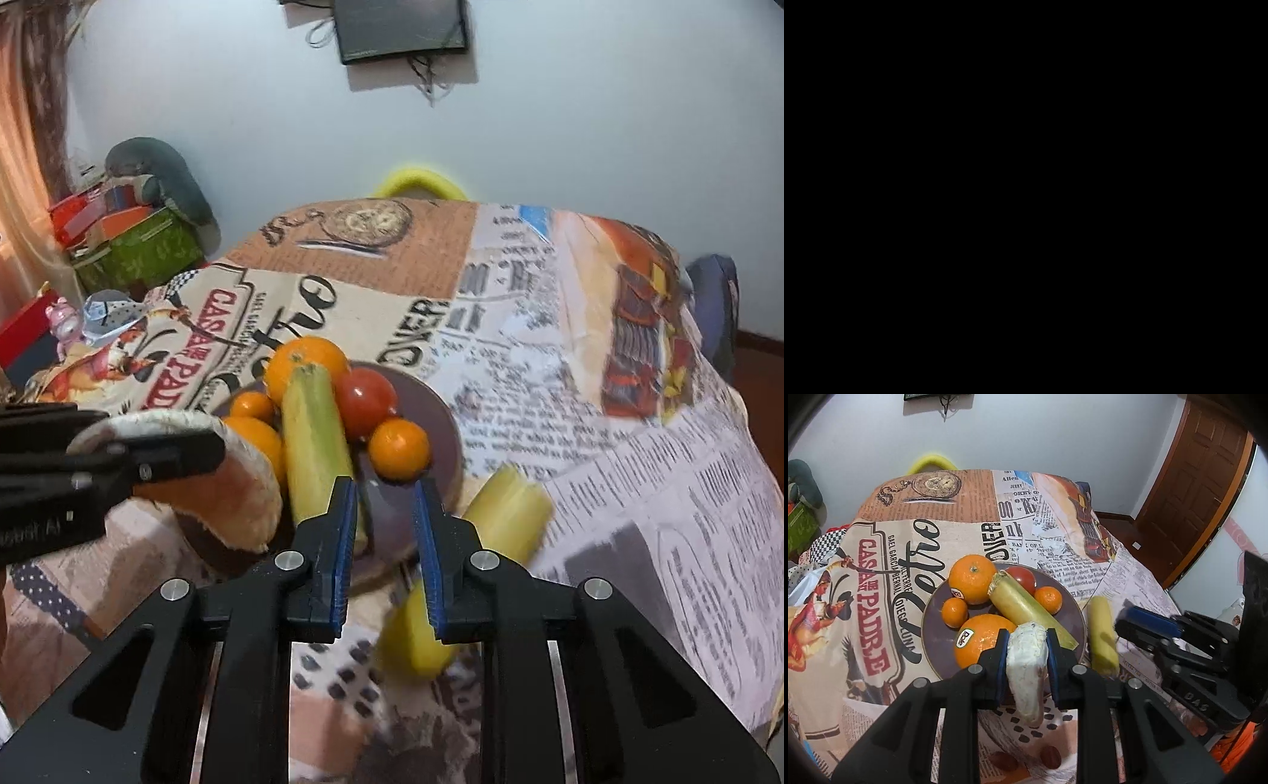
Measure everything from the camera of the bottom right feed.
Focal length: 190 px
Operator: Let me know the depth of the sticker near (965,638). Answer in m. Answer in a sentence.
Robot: The range from the camera to the sticker near (965,638) is 0.146 meters.
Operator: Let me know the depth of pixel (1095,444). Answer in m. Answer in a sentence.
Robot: The range from the camera to pixel (1095,444) is 1.053 meters.
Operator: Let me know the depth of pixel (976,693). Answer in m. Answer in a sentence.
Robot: The range from the camera to pixel (976,693) is 0.066 meters.
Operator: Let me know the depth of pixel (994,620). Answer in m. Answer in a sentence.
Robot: The range from the camera to pixel (994,620) is 0.159 meters.
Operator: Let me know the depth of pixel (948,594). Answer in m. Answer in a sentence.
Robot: The range from the camera to pixel (948,594) is 0.218 meters.
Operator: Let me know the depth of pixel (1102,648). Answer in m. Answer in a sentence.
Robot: The range from the camera to pixel (1102,648) is 0.196 meters.
